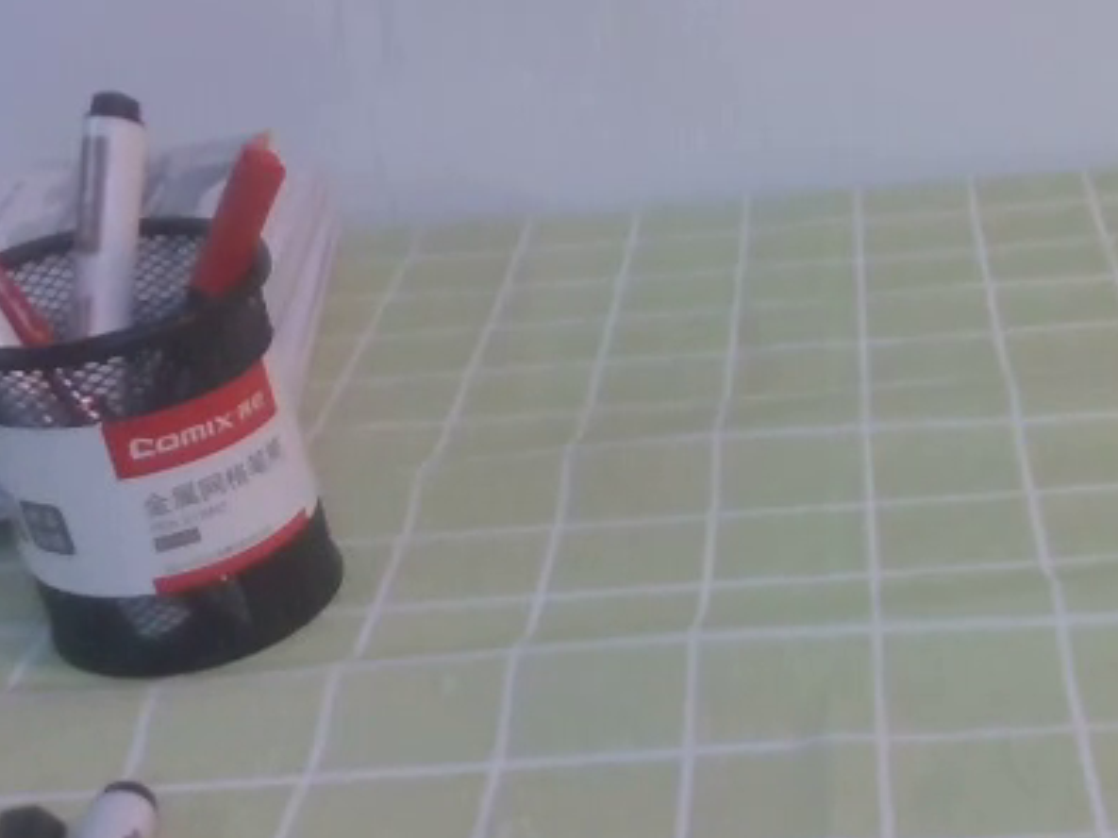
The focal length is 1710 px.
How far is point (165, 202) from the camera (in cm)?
60.7
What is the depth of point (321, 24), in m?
0.730
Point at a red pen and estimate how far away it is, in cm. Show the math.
Position in the image: (236, 210)
Edges: (211, 298), (268, 144)
Size in pixels = √((268 - 211)² + (298 - 144)²) = 164 px
True size ≈ 4.6 cm
Distance = focal length × true size / size in pixels = 1710 × 4.6 / 164 = 48.0 cm
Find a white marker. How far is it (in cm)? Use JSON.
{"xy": [103, 168], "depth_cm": 47.1}
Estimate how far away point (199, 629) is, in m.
0.469
